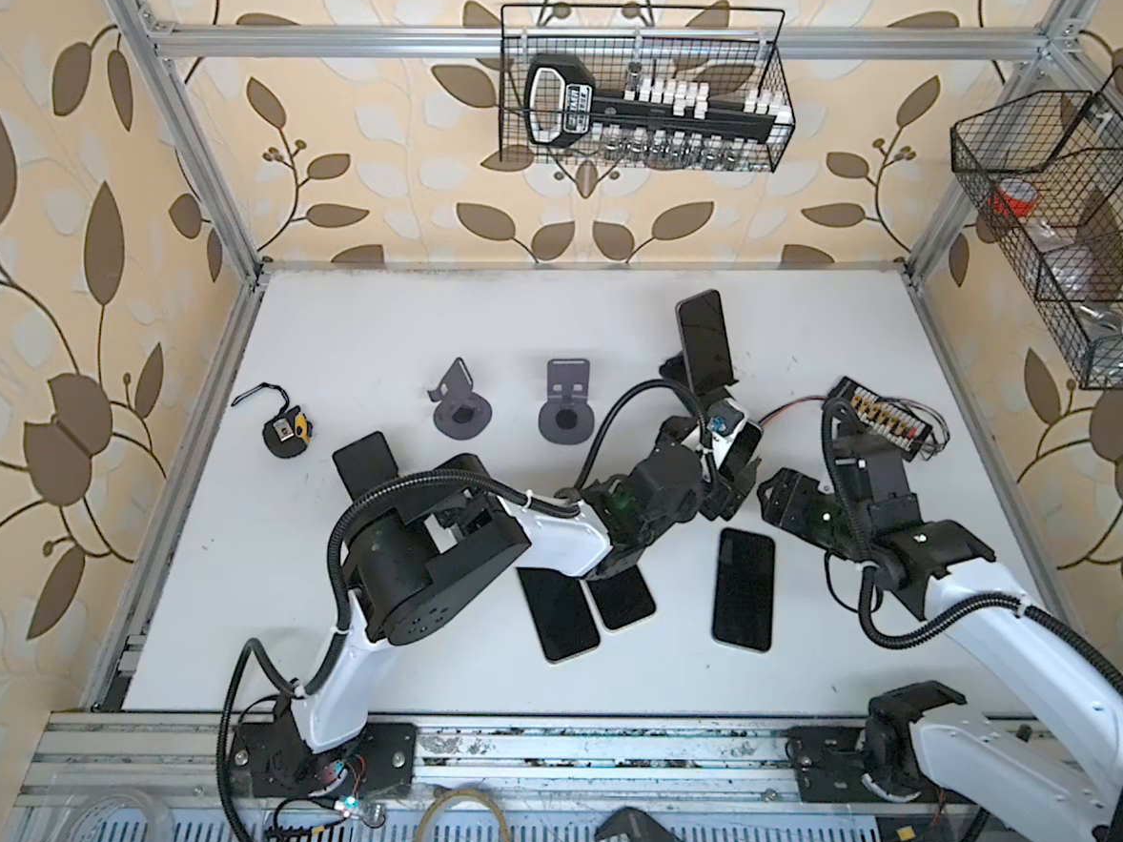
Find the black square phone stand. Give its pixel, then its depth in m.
(366, 463), 0.881 m
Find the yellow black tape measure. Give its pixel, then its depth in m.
(295, 429), 0.988 m
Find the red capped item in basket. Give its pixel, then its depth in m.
(1022, 198), 0.894 m
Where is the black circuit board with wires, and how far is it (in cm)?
(912, 421), 101.2 cm
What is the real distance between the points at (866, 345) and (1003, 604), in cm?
67.9
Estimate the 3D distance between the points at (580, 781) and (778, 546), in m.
0.368
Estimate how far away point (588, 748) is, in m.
0.764
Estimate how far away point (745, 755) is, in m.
0.759
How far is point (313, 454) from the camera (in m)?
1.007
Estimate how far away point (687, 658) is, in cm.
82.5
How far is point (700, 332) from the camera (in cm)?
97.0
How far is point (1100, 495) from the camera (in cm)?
87.2
